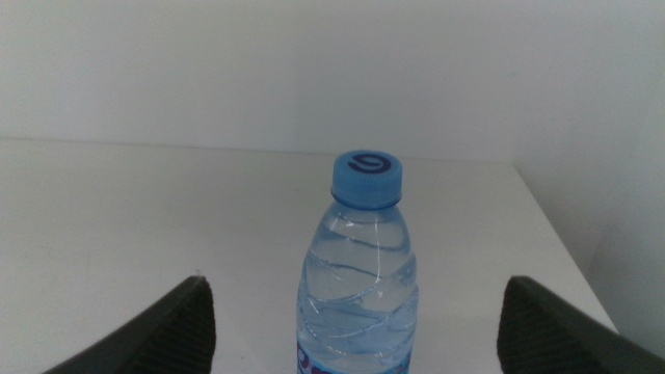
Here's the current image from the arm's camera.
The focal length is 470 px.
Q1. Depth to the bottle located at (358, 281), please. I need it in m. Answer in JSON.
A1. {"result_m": 0.217}

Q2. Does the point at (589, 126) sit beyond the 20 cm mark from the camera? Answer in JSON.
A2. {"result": true}

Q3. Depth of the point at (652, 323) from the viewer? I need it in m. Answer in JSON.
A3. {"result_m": 0.515}

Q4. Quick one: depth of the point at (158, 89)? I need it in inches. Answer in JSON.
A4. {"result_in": 22.6}

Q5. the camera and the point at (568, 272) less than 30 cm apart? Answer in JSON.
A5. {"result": false}

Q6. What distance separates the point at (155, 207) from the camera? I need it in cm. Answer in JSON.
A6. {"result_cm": 47.4}

